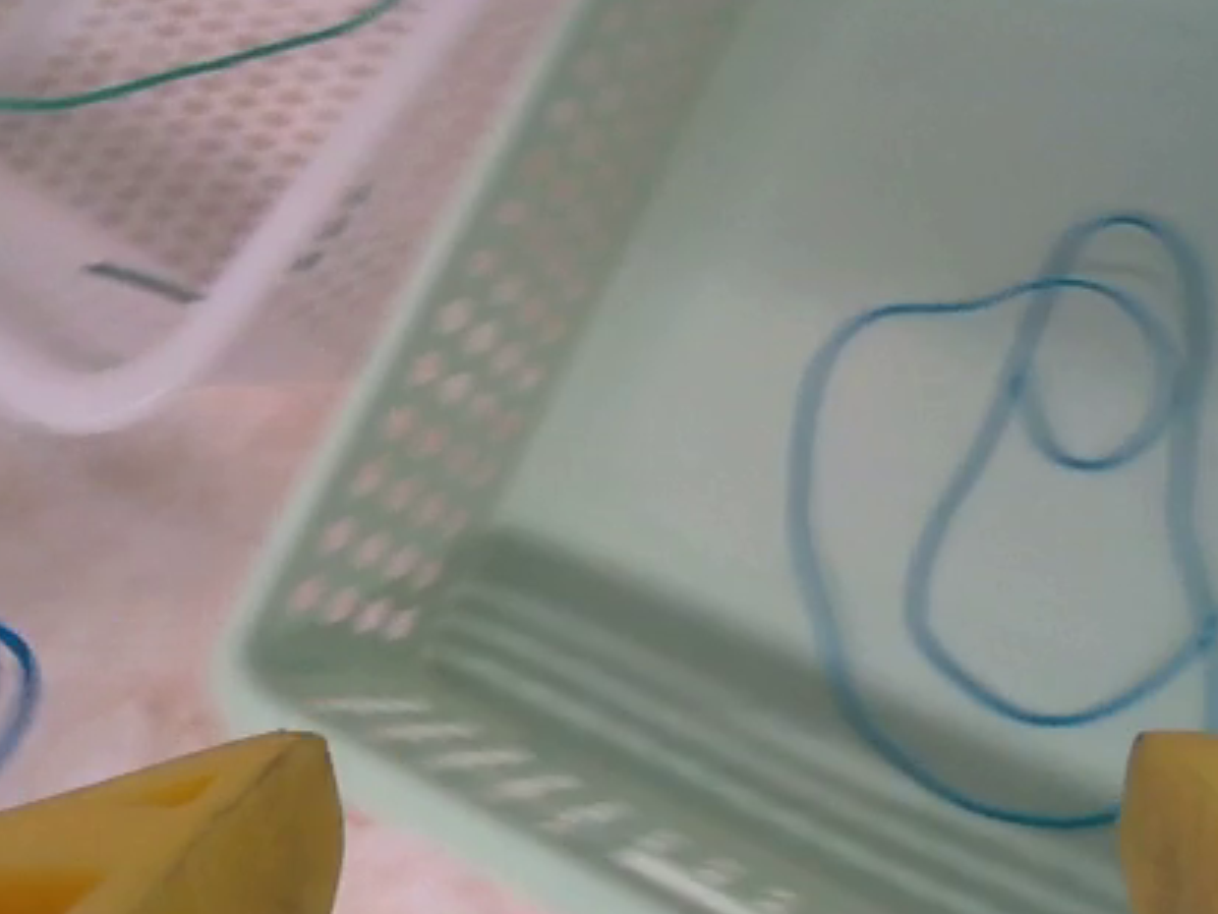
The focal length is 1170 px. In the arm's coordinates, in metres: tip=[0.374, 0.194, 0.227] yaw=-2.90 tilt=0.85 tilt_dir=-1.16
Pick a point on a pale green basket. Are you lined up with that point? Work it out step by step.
Pale green basket: pixel (667, 134)
Spot straight below the gripper: (893, 812)
Gap right in the image ≈ -0.055 m
Gap up in the image ≈ 0.192 m
Image right, in the arm's axes = (cos(yaw), sin(yaw)) = (cos(-2.90), sin(-2.90)) = (-0.971, -0.239)
Image up, in the arm's axes = (-sin(yaw), cos(yaw)) = (0.239, -0.971)
Move = gap right * image right + gap up * image up = -0.055 * (-0.971, -0.239) + 0.192 * (0.239, -0.971) = (0.099, -0.173) m
New position = tip + move = (0.374, 0.194) + (0.099, -0.173) = (0.473, 0.021) m
Length of the move = sqrt(0.099^2 + (-0.173)^2) = 0.199 m
Lined up (within 0.02 m)? 0.199 >= 0.02, so no
